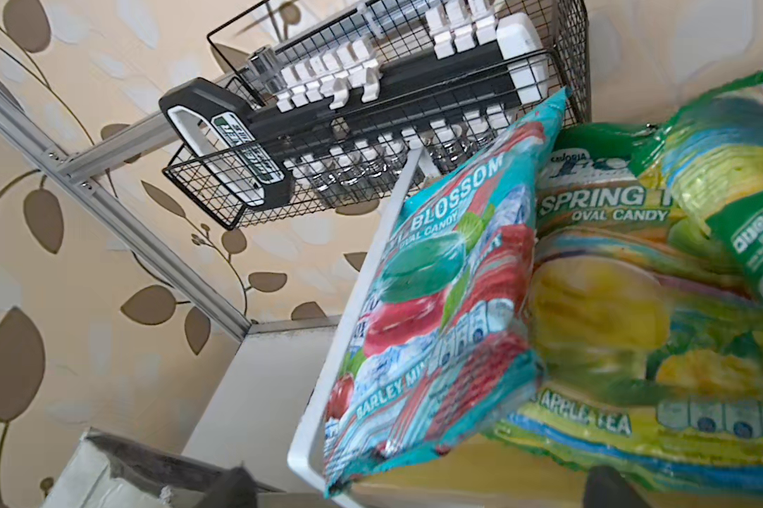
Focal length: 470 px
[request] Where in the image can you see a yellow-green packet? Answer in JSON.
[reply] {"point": [643, 324]}
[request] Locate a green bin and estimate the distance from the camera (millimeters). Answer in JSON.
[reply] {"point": null, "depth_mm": null}
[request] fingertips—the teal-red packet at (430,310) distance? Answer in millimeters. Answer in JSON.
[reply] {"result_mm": 96}
